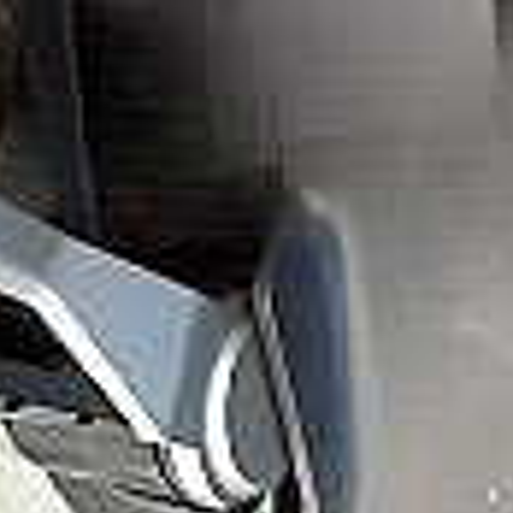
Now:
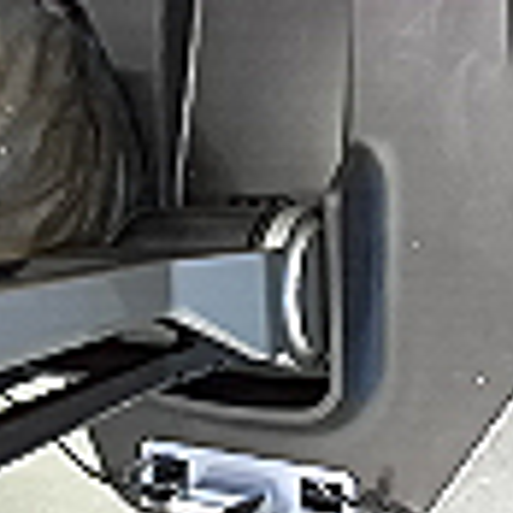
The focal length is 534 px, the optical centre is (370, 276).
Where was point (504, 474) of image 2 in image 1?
out of view
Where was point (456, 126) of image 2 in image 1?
[429, 162]
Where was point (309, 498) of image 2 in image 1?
out of view
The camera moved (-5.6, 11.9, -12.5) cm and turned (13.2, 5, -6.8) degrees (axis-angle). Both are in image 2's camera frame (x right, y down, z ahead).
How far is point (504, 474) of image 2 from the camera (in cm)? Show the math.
In image 1: out of view, so can't triangulate
Estimated depth ≈ 72.6 cm
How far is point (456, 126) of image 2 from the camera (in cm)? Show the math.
In image 1: (429, 162)
Lens distortion: small
With the camera's turn undone = (429, 162) rotated by (-13.2, -5, 6.8) degrees = (387, 292)
Parallax in y = 292 − 126 = 166 px
Pixels from centre = 292 − 276 = 16 px
Depth = (focal length × move down − pixels from centre × move ahead) / parallax = (534 × 11.9 − 16 × (-12.5)) / 166 = (6354.6 − (-200)) / 166 = 6554.6 / 166 = 39.5 cm
